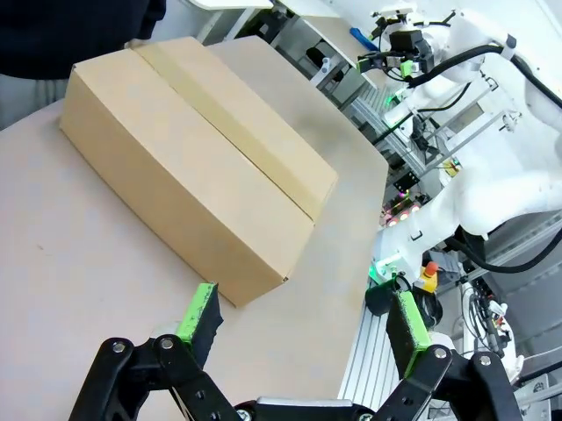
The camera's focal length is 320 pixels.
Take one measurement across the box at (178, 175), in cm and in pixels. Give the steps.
Real size ≈ 14.4 cm
Endpoints: (140, 217), (220, 131)
Size in the image = sqrt((220 - 140)^2 + (217 - 131)^2) = 117 px
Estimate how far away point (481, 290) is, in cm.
102.5
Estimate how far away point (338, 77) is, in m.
2.84
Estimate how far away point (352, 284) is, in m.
0.56
